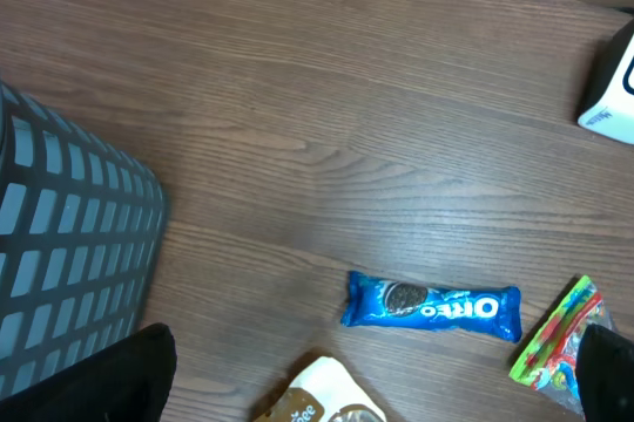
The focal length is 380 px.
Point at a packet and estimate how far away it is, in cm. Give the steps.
Pixel: (390, 304)
Endpoints: (350, 298), (519, 314)
Apparent size = √((519 − 350)² + (314 − 298)²) = 170 px
Actual size ≈ 18.4 cm
Depth = focal length × actual size / apparent size = 380 × 18.4 / 170 = 41.1 cm
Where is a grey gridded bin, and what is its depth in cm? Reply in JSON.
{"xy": [80, 201], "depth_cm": 24.1}
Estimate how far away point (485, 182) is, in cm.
44.9
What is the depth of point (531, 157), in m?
0.454
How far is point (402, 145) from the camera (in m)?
0.446
